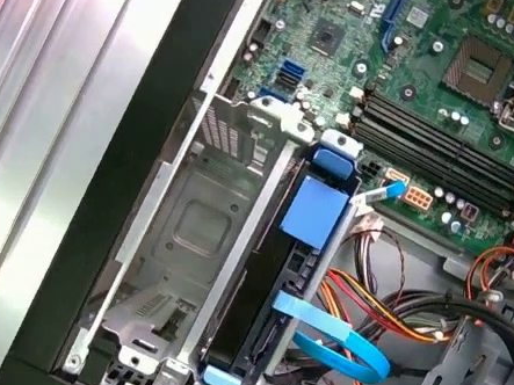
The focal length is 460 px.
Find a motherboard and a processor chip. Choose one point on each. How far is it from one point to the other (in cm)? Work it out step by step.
Motherboard: pixel (405, 62), depth: about 33.3 cm
Processor chip: pixel (477, 72), depth: about 33.3 cm
Offset in the image plane: about 5.3 cm
Depth offset = 33.3 - 33.3 = 0.0 cm
Straight-line distance = sqrt(offset in the image plane^2 + depth offset^2) = sqrt(5.3^2 + 0.0^2) = 5.3 cm
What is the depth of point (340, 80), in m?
0.332
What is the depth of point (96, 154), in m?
0.351
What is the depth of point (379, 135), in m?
0.329
